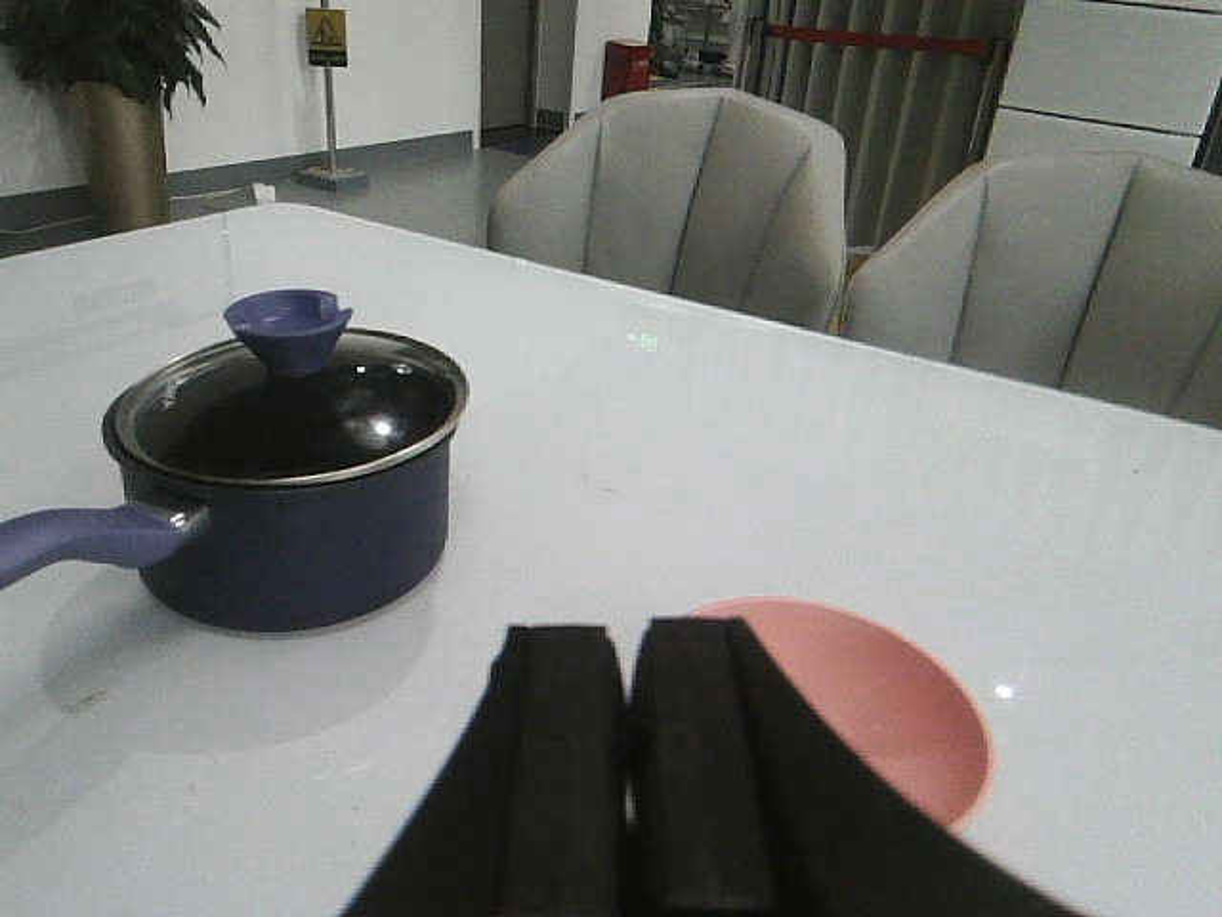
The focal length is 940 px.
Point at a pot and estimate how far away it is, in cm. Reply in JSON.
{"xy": [308, 545], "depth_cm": 42.4}
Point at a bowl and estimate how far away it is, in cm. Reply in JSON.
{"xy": [879, 705], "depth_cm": 39.7}
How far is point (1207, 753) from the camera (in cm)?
44.0
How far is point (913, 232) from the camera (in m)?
1.081
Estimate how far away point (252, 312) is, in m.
0.467
